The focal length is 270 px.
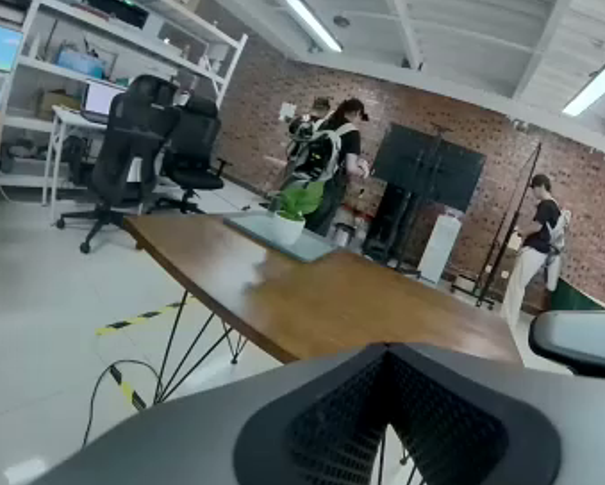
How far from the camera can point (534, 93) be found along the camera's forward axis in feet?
7.657

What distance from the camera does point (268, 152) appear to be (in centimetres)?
458.0

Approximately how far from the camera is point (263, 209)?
3.956 metres

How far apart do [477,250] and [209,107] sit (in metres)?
3.655

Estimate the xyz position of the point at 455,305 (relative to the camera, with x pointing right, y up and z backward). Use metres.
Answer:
(0.478, -0.221, -0.770)

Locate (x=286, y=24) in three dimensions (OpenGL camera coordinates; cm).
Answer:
(-45.0, 323.0, -339.2)

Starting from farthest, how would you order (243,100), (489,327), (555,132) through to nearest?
(243,100) → (555,132) → (489,327)

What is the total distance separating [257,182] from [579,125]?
5118 mm

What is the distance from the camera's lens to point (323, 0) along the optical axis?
2.672 metres

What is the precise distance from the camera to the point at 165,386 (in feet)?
3.680

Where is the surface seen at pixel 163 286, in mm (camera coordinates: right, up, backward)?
(-901, -289, -1775)

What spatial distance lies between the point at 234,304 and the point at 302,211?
39.4 centimetres

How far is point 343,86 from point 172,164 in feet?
9.480

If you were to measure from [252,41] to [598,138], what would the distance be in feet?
20.626

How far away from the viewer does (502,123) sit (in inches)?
106.24

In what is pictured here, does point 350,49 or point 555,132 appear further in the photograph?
point 350,49

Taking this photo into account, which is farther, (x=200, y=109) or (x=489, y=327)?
(x=200, y=109)

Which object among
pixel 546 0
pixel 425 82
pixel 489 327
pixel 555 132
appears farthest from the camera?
pixel 425 82

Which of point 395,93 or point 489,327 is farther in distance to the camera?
point 395,93

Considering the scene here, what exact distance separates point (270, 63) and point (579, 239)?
5.870 metres

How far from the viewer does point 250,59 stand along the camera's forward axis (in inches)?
184.48

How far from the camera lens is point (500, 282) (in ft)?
9.972

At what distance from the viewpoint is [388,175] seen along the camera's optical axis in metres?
2.881
